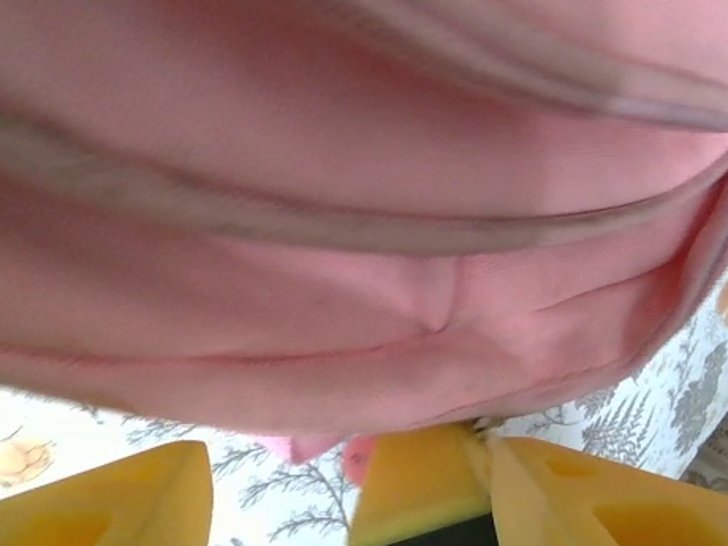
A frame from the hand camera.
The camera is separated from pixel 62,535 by 2.9 in.
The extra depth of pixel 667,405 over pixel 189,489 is 16.8 in.
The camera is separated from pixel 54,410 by 6.5 in.
